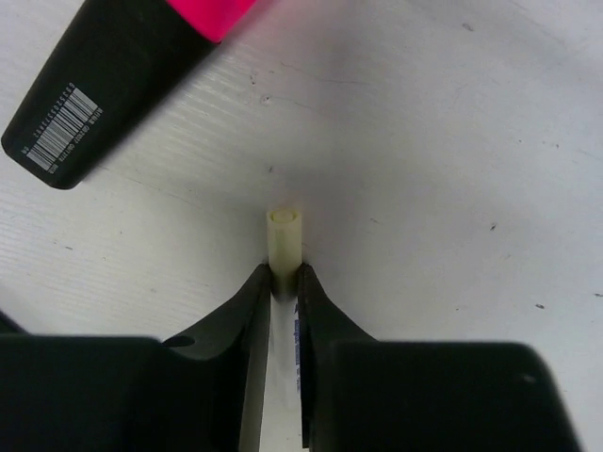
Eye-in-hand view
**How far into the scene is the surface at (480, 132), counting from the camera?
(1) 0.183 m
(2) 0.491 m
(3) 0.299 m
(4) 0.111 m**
4

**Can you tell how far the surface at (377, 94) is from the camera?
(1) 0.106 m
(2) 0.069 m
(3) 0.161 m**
1

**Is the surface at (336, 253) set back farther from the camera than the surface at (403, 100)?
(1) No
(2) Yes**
2

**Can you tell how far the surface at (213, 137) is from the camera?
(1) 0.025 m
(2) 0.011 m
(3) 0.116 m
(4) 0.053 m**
3

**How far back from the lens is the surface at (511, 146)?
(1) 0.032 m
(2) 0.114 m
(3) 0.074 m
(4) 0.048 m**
2

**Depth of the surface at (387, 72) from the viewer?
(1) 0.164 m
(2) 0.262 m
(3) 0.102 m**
3

